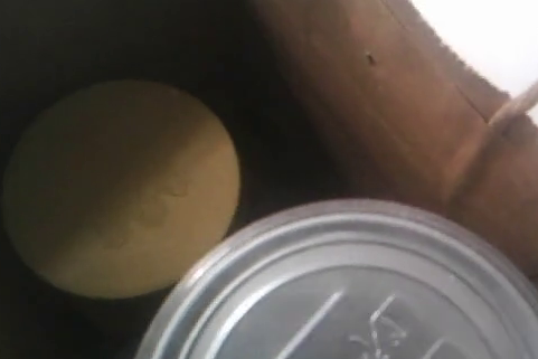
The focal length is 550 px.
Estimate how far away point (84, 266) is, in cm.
20.0
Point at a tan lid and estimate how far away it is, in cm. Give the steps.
Position in the image: (123, 186)
Opposite edges: (33, 269), (205, 106)
Size in pixels = sqrt((205 - 33)**2 + (269 - 106)**2) = 237 px
Actual size ~ 8.7 cm
Distance = focal length * actual size / size in pixels = 550 * 8.7 / 237 = 20.2 cm
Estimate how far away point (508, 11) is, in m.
0.436
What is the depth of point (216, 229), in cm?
20.6
